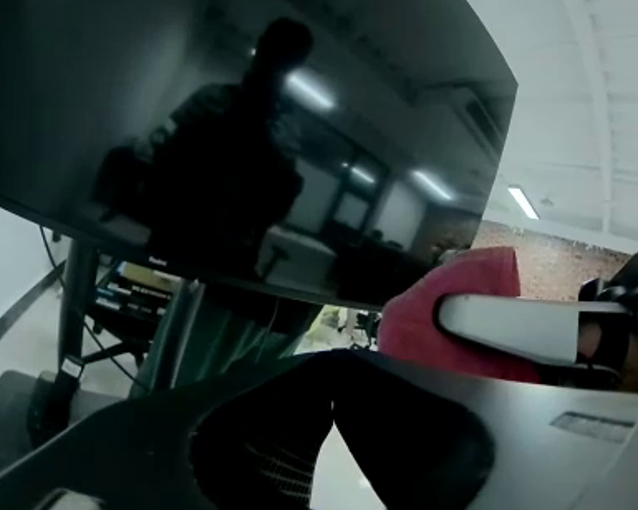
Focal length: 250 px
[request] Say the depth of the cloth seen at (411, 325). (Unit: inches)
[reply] around 5.4 in
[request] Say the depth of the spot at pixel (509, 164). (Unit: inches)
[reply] around 109.5 in
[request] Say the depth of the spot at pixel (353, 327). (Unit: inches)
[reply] around 96.1 in
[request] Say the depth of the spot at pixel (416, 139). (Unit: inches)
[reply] around 15.2 in
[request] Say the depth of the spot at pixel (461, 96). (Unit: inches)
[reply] around 15.7 in
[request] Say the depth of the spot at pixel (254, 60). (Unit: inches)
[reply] around 9.5 in
